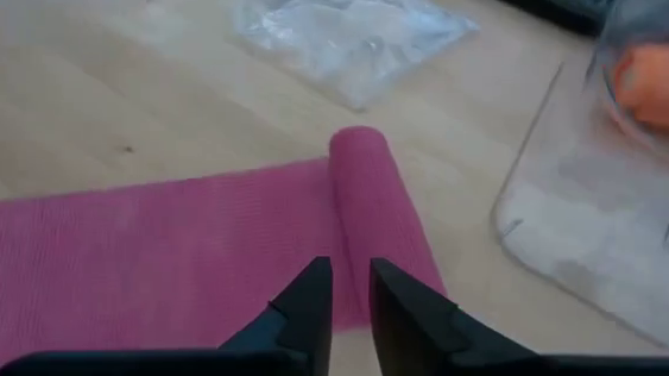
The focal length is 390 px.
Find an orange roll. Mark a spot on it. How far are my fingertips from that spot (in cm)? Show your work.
Where the fingertips would meet: pixel (351, 269), depth ≈ 10.9 cm
Orange roll: pixel (650, 83), depth ≈ 26.6 cm
Ahead = object depth - fingertip depth = 26.6 - 10.9 = 15.7 cm
Right of the fingertips ≈ 22.4 cm
Down from the fingertips ≈ -10.2 cm
Distance = √(ahead² + right² + down²) = √(15.7² + 22.4² + (-10.2)²) = 29.2 cm
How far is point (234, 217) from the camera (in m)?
0.22
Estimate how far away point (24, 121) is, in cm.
24.6
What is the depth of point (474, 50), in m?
0.30
